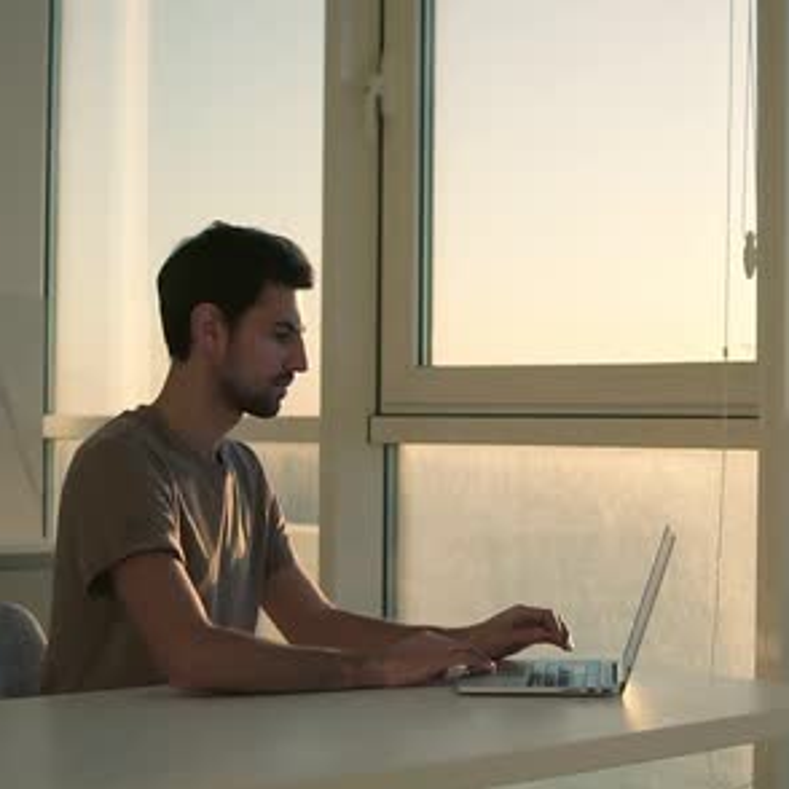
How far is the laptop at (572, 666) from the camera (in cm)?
263.1
